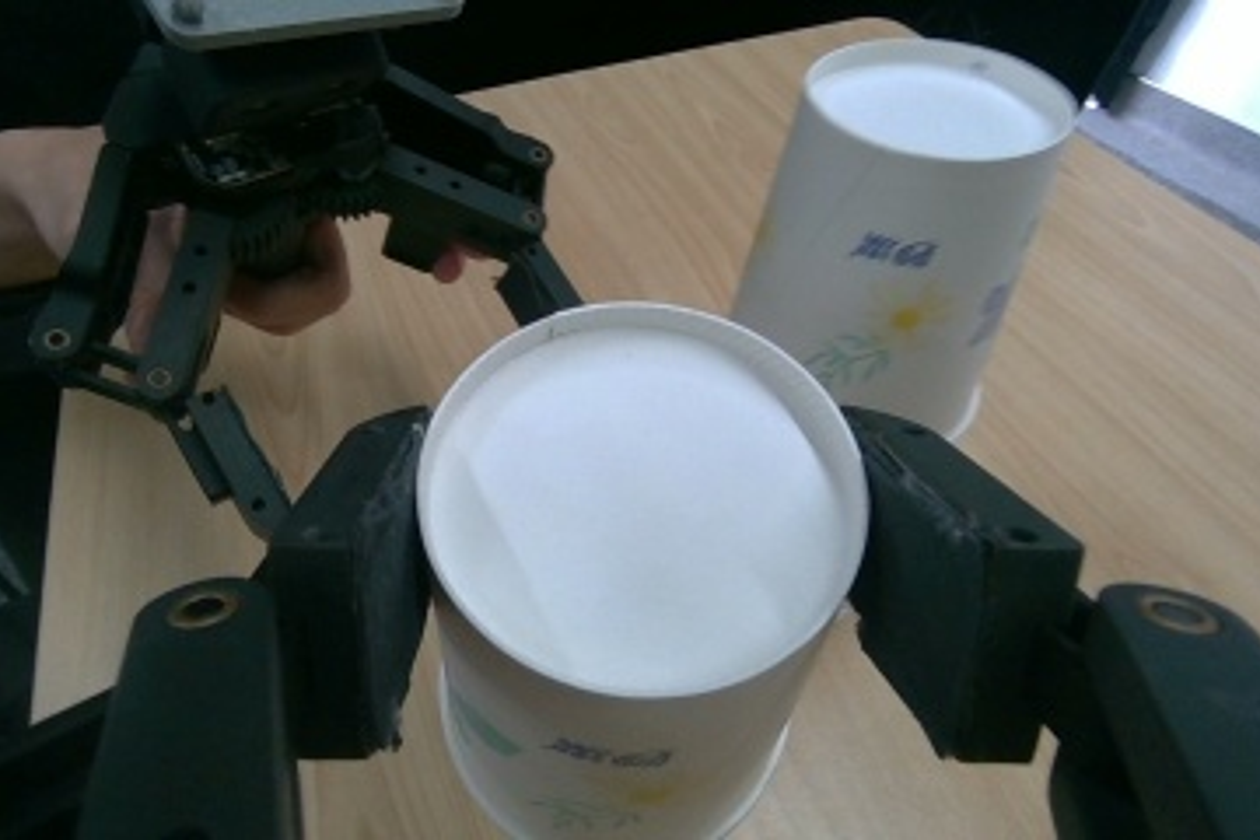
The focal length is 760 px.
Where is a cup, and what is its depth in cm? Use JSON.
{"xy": [915, 176], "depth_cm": 14.9}
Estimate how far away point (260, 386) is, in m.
0.356
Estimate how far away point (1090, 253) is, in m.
0.400
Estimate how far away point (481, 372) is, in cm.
9.4
